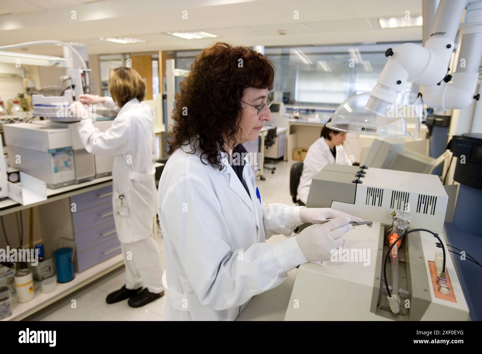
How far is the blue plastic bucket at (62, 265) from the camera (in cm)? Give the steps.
Edge pixels: (63, 247), (65, 282)
Physical size ≈ 24.1 cm
Apparent size = √((65 - 63)² + (282 - 247)²) = 35 px
Focal length ≈ 300 px
Distance from the camera = focal length × physical size / apparent size = 300 × 24.1 / 35 = 206.6 cm
